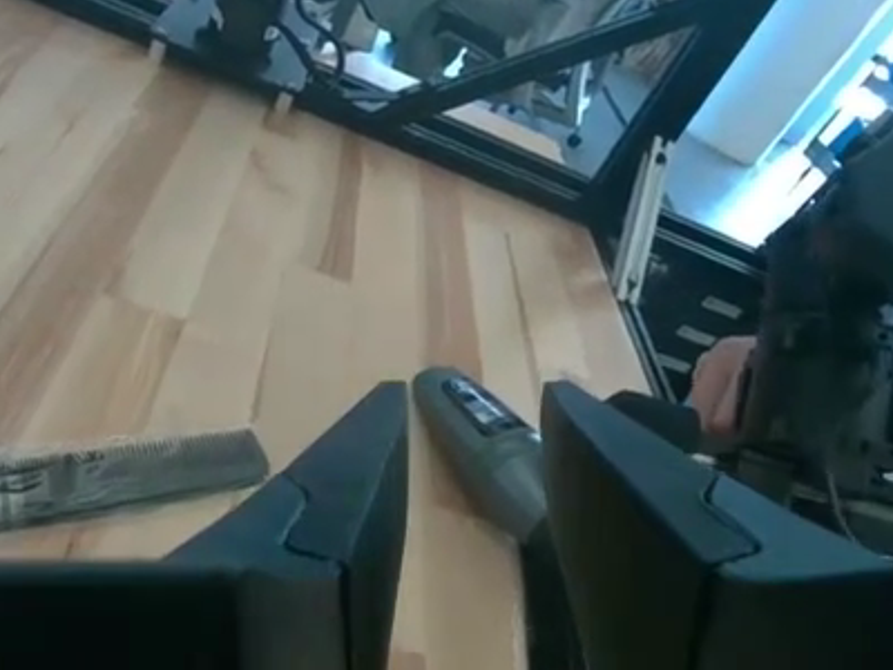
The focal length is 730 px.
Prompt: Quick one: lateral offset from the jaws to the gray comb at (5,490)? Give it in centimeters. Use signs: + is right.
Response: -16.6

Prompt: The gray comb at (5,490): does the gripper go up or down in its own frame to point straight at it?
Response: down

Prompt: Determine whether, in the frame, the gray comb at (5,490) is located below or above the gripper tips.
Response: below

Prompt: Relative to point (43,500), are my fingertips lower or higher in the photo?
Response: higher

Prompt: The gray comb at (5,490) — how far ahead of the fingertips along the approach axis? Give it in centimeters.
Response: 12.8

